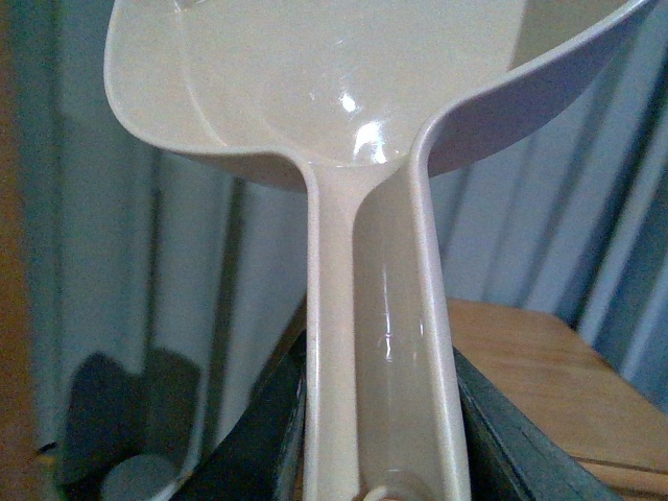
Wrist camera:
1. What's the straight distance from the surface at 542,282 over to the pale pink plastic dustpan at 381,346? I need it in meters. Leave out the unit.
0.789
2. In this image, is the pale pink plastic dustpan at 381,346 over 0.06 m away from the camera?
Yes
3. So which is further, the surface at 542,282 or the surface at 372,267?
surface at 542,282
4. Tell me how far it is between the surface at 478,353 and the surface at 241,82. I need it in meters. Leave out the unit.
0.557
